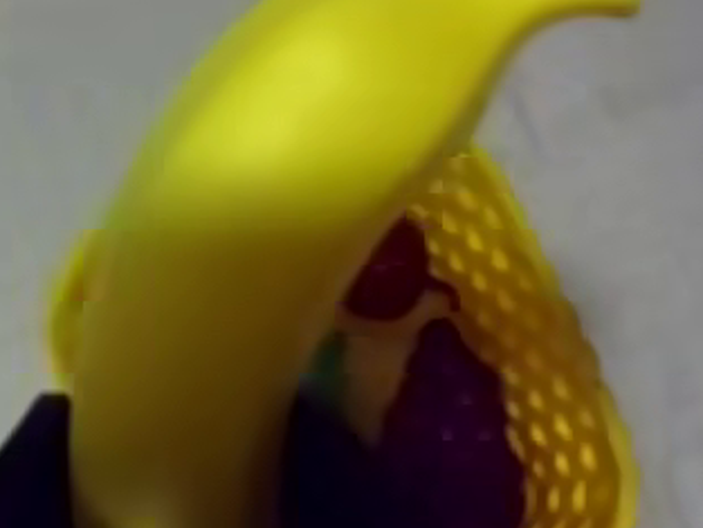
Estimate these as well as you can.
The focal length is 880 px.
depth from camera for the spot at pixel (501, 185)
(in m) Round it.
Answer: 0.32
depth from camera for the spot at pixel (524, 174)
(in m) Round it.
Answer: 0.42
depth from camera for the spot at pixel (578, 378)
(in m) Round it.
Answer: 0.31
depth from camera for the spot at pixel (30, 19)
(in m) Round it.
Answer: 0.45
